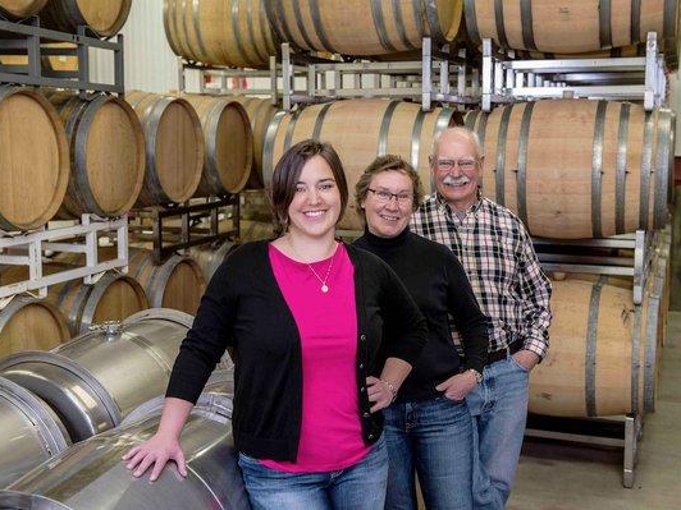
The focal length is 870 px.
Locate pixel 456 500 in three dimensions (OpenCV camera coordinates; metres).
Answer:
(0.36, 0.77, 2.71)

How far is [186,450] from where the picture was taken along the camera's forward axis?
2.17 meters

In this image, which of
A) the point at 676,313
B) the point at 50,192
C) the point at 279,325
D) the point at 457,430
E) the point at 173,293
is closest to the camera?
the point at 279,325

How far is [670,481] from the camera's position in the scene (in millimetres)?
4881

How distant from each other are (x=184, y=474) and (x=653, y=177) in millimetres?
3165

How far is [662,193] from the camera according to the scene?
438 cm

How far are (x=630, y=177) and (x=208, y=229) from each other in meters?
3.73

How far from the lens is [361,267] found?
7.37 ft

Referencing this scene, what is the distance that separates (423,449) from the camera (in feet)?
8.94

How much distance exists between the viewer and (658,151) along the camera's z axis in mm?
4376

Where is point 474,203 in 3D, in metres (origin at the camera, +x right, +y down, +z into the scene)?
(0.48, -0.18, 3.14)

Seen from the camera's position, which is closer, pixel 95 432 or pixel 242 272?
pixel 242 272

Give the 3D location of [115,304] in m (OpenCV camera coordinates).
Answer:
(-1.26, 0.28, 4.91)

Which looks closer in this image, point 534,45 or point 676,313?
point 534,45

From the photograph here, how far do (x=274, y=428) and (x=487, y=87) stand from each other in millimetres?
3298

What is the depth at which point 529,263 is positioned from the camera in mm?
3185

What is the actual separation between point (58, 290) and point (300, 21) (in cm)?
216

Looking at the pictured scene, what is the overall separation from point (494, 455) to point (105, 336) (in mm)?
1626

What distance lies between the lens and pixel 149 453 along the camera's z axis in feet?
6.65

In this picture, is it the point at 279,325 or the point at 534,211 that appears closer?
the point at 279,325

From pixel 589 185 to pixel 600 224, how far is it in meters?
0.23

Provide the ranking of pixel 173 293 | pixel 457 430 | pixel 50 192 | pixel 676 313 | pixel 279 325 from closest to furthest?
1. pixel 279 325
2. pixel 457 430
3. pixel 50 192
4. pixel 173 293
5. pixel 676 313

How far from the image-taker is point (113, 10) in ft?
16.2
